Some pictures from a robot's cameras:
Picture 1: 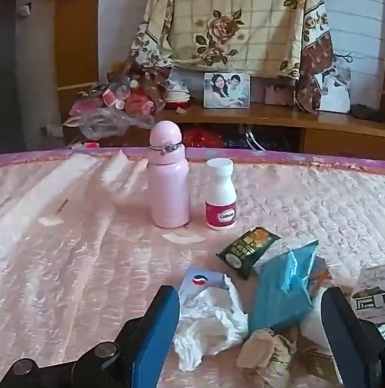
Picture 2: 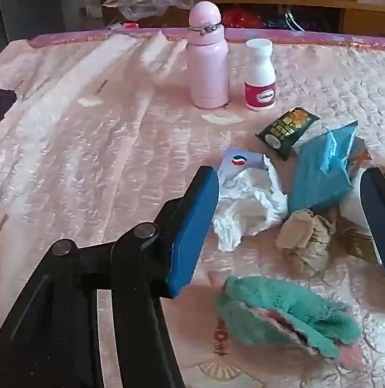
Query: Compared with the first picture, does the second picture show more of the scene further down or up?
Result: down
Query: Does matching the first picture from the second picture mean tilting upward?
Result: yes
